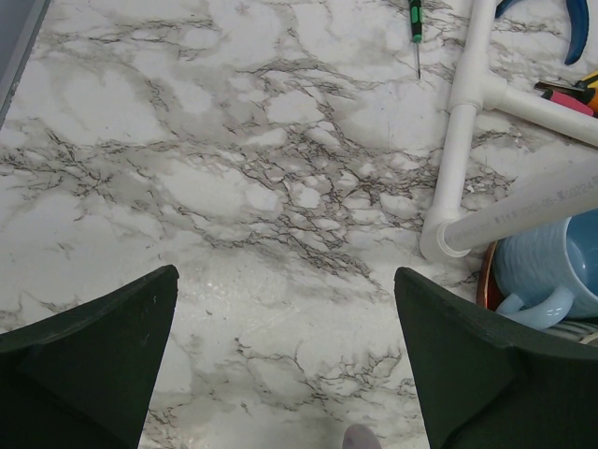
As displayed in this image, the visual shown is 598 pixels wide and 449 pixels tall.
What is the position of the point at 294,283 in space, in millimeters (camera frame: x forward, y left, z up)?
(334, 7, -50)

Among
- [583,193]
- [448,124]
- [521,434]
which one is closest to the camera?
[521,434]

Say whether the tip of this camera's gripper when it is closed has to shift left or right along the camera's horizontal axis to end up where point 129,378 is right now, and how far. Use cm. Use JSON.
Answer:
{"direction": "left", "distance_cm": 4.5}

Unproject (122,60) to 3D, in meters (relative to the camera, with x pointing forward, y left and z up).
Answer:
(0.370, 0.183, 0.172)

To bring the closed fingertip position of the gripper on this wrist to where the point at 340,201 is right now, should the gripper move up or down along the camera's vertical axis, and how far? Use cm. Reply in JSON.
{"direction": "up", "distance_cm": 4.6}

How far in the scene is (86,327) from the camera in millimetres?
87

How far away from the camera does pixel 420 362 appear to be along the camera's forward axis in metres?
0.118

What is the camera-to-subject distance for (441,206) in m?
0.341

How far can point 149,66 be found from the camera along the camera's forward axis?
0.372m

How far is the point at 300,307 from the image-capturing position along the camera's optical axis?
1.082 ft

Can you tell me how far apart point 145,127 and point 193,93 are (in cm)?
6.0

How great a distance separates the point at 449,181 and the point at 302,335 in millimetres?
202

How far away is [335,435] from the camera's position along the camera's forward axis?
30.7 centimetres

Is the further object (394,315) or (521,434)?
(394,315)

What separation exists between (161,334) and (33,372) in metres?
0.064

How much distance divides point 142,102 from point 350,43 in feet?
0.768

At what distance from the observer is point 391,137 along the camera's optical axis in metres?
0.386

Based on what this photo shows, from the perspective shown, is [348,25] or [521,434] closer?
[521,434]

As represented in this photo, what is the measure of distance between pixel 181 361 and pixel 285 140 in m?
0.226

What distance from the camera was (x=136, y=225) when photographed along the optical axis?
330 millimetres

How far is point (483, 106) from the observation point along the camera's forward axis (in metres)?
0.390

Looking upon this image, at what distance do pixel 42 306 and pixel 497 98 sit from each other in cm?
47.5

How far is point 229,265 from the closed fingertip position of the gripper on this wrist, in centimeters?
19.2

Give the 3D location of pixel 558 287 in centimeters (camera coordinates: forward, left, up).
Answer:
(28.3, -20.0, -4.6)

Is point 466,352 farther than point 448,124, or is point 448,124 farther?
point 448,124

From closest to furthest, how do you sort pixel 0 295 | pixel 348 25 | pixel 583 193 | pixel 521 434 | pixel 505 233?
1. pixel 521 434
2. pixel 583 193
3. pixel 505 233
4. pixel 0 295
5. pixel 348 25

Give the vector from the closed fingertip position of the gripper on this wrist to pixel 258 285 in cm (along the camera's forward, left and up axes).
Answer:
(18.1, 3.3, -3.2)
